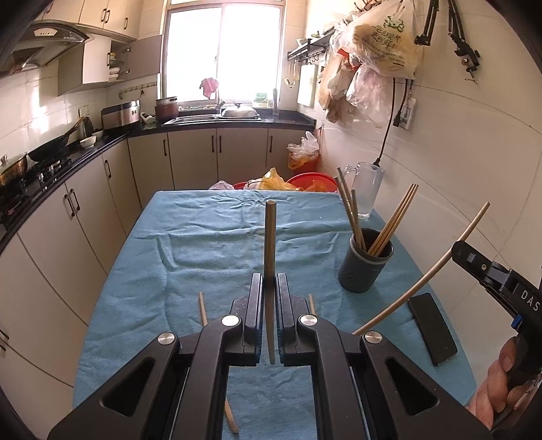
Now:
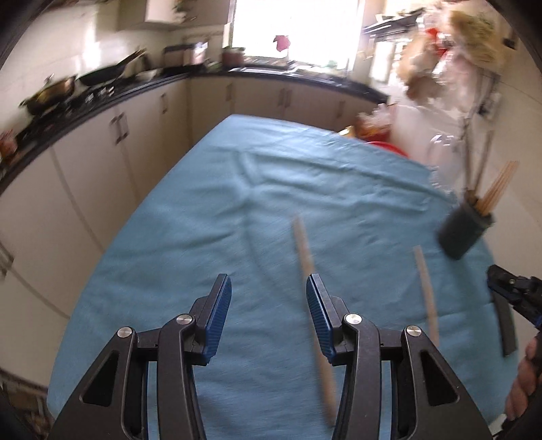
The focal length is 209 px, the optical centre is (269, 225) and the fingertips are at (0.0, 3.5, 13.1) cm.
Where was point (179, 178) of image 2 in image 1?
[120, 272]
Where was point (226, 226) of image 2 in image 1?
[154, 310]
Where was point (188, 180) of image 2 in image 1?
[127, 273]
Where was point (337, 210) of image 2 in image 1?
[236, 280]
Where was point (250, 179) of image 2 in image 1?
[168, 266]
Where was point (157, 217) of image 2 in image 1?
[111, 308]
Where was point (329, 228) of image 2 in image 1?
[228, 297]
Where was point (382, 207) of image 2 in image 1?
[282, 264]
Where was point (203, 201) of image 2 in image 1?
[138, 292]
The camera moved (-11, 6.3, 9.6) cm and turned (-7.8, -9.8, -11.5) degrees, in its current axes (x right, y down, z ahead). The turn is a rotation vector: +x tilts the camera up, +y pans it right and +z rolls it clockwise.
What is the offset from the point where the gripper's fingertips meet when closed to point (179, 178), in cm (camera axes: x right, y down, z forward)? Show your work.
Match in image 1: (120, 272)
Lens distortion: too large to triangulate
Depth: about 29.1 cm
Right of the camera: about -13.7 cm
Down from the camera: about -7.2 cm
Offset = (right, down, depth) - fingertips = (-13.7, -7.2, 29.1) - (0.0, 3.5, 13.1) = (-13.7, -10.7, 16.0) cm
Between the fingers? no
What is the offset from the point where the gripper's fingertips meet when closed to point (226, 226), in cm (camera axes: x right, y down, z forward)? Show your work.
Match in image 1: (154, 310)
Lens distortion: too large to triangulate
Depth: about 24.0 cm
Right of the camera = (x - centre x) * depth / focal length = (226 - 269) * 24.0 / 209 = -4.9 cm
Down from the camera = (y - centre y) * depth / focal length = (226 - 225) * 24.0 / 209 = 0.1 cm
Offset = (right, down, depth) - fingertips = (-4.9, 0.1, 24.0) - (0.0, 3.5, 13.1) = (-4.9, -3.4, 10.9) cm
Between the fingers? no
